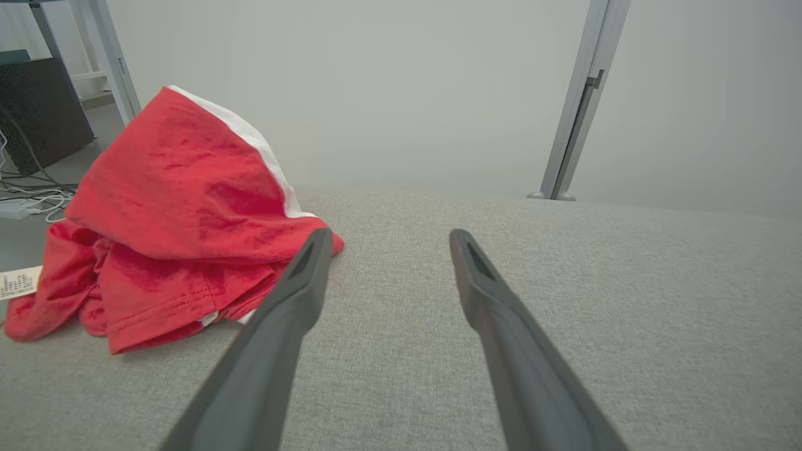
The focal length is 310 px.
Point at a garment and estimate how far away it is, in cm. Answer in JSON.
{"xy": [169, 213], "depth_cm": 19.1}
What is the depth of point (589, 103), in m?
0.590
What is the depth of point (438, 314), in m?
0.229
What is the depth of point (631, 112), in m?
0.585
